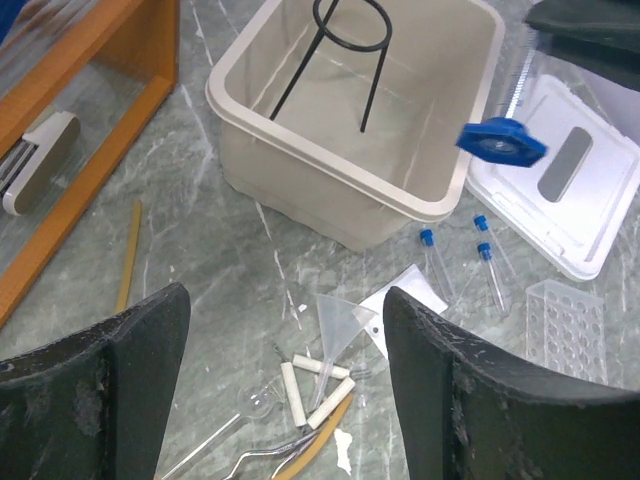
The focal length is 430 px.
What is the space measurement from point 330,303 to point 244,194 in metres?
0.144

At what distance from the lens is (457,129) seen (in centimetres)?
39.9

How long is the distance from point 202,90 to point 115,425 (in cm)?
46.0

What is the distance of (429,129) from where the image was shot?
503 millimetres

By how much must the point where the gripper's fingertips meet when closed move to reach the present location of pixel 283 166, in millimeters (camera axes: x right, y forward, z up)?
(-18, 200, 78)

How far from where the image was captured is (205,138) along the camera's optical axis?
1.521 ft

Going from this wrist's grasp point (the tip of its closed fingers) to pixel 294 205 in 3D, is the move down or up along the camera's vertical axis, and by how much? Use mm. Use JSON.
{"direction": "up", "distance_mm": 51}

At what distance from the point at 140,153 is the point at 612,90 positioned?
756mm

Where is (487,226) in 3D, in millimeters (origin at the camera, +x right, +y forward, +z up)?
(199, 522, 16)

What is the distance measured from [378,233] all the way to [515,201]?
249 millimetres

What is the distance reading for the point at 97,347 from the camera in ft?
0.284

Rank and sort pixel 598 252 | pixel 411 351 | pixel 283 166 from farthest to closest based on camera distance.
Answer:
pixel 598 252, pixel 283 166, pixel 411 351

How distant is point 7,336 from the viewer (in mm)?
335

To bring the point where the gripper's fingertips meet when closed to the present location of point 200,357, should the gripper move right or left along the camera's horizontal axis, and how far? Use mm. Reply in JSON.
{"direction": "left", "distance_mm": 93}

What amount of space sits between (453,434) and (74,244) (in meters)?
0.388

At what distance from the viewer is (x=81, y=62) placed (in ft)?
0.914

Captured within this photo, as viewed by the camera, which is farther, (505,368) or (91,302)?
(91,302)

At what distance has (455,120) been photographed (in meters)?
0.428

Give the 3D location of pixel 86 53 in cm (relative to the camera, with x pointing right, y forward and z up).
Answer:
(-15.5, 28.0, 12.4)

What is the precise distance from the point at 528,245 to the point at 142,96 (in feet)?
1.566

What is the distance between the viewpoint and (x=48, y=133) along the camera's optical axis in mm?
366

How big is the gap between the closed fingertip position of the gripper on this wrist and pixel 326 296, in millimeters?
288

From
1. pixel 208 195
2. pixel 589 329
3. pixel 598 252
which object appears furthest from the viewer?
pixel 598 252

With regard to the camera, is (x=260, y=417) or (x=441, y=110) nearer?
(x=260, y=417)

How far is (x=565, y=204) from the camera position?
0.568m

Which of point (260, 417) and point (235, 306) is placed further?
point (235, 306)

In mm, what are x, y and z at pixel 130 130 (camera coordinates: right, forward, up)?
(-186, 415, 107)
